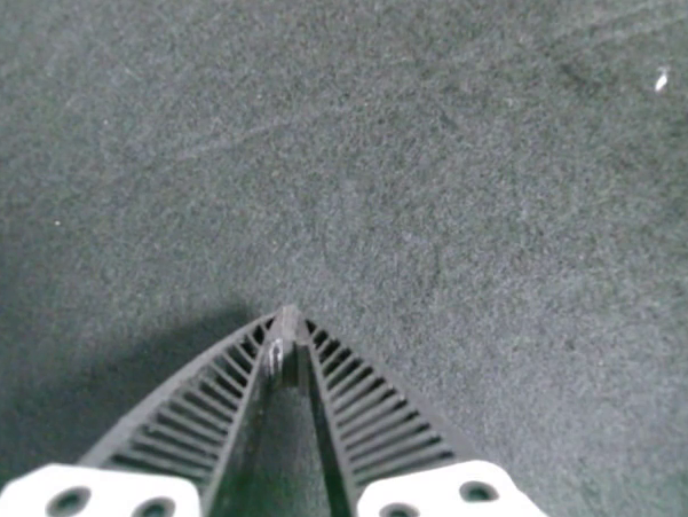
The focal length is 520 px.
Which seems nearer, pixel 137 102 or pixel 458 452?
pixel 458 452

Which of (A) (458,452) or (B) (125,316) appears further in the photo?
(B) (125,316)

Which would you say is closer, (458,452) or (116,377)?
(458,452)

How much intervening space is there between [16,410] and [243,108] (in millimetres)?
104

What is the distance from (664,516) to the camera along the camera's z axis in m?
0.13

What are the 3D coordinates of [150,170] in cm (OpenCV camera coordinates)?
(-5.6, -2.6, 15.0)

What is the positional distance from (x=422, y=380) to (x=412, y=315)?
0.02 meters

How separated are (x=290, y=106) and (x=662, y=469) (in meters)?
0.14

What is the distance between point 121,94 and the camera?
156 millimetres

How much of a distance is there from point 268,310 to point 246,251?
0.02m

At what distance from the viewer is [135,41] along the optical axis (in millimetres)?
161

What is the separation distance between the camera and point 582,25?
0.17 metres

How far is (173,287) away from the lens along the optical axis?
14.2 cm

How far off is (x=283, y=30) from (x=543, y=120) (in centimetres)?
8.5

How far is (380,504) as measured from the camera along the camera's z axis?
7.0 cm

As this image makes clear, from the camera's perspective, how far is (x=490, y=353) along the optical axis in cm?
14.1

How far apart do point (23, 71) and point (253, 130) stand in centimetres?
7.4

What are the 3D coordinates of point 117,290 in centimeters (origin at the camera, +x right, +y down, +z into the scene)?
(-6.2, 0.9, 14.2)

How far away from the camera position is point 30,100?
0.507 feet

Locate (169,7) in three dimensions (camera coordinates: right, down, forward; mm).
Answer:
(-55, -80, 164)

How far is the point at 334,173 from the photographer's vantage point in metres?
0.15
